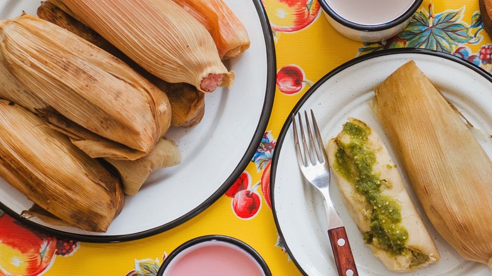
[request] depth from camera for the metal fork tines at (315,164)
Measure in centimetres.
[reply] 64.2 cm
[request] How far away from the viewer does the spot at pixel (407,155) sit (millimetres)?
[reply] 623 mm
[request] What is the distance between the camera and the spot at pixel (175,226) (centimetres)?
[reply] 65.4 cm
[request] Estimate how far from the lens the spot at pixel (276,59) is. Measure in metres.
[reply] 0.664 m
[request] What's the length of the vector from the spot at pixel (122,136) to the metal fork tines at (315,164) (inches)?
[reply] 6.6 in
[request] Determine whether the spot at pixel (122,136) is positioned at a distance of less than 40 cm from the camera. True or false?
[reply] false
